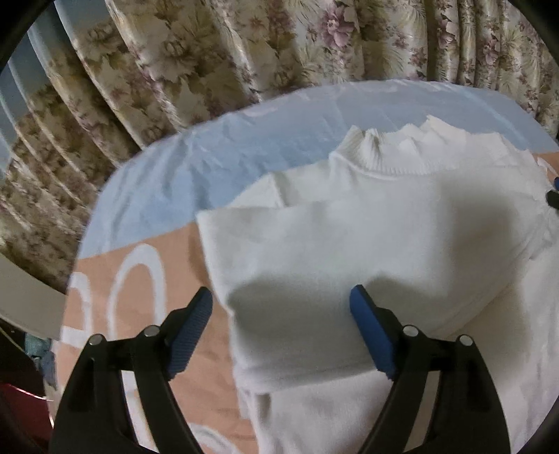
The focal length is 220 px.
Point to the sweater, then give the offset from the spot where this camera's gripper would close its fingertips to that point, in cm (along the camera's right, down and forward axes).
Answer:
(367, 244), offset (6.1, -2.4, 1.1)

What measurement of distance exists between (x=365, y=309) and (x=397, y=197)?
10.8 cm

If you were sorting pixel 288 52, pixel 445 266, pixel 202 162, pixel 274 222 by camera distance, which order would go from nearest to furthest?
pixel 445 266 < pixel 274 222 < pixel 202 162 < pixel 288 52

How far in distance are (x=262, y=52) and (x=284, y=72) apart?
0.095 meters

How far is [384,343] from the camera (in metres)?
0.068

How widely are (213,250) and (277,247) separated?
0.160 ft

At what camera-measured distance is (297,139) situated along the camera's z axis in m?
0.243

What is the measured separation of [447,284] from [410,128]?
186 millimetres

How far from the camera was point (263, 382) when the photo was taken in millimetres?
97

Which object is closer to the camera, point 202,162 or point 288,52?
point 202,162

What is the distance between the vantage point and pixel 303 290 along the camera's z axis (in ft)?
0.428

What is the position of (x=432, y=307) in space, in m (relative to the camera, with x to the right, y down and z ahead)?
(0.098, 0.050, 0.105)

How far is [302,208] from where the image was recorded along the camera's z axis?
6.72 inches

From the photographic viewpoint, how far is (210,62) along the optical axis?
1.404 ft

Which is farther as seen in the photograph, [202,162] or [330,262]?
[202,162]

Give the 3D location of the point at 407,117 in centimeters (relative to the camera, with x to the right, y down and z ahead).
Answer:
(17.2, -15.1, 22.4)

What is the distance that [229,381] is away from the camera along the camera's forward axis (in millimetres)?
120

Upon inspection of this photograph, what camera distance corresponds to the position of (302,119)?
0.870 feet
